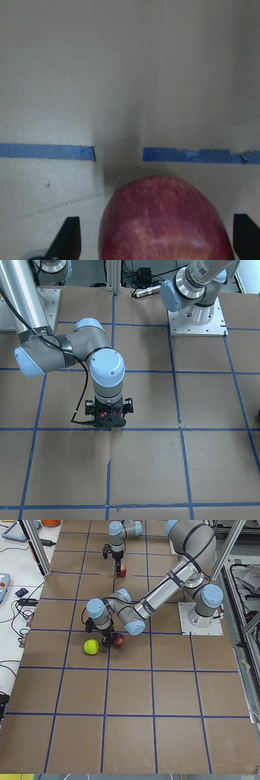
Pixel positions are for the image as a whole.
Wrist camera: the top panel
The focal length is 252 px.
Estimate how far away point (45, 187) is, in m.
0.176
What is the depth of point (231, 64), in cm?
16.1
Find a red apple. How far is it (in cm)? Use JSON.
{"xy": [165, 222], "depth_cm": 13.0}
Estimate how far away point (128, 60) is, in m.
0.160
